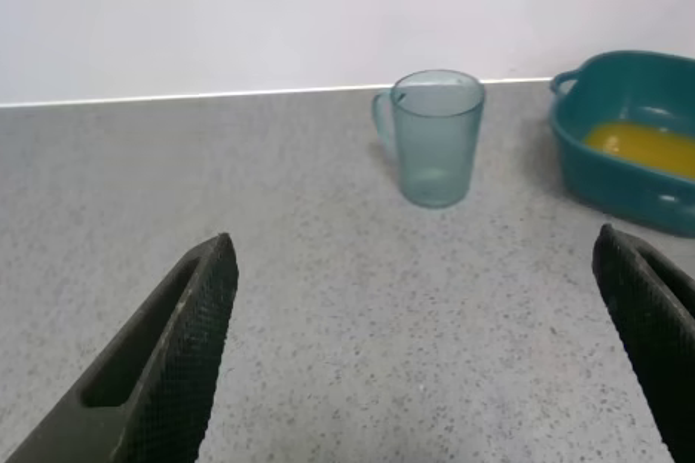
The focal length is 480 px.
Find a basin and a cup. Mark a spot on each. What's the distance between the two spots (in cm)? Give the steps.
Basin: at (686, 109), depth ≈ 51.1 cm
Cup: at (437, 137), depth ≈ 41.5 cm
Offset across the image ≈ 28.6 cm
Depth offset = 51.1 - 41.5 = 9.6 cm
Straight-line distance = √(offset across the image² + depth offset²) = √(28.6² + 9.6²) = 30.2 cm
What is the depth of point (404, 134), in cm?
42.6
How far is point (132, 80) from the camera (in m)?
0.658
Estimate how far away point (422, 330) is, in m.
0.387
